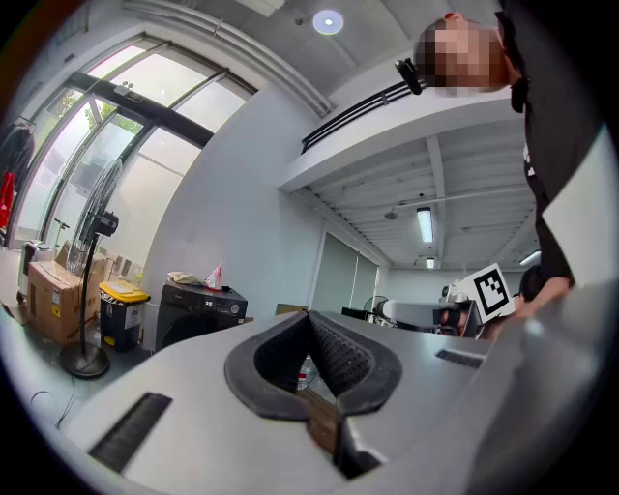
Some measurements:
Operator: Is the spot at pixel (379,247) further away from the camera than the spot at pixel (312,155)? Reply YES or NO.
Robot: YES.
Operator: Is the spot at pixel (302,284) further away from the camera than the spot at pixel (369,113)? Reply YES or NO.
Robot: YES.
Operator: How far does the camera sit from the spot at pixel (338,192), in m?
Robot: About 2.36 metres.
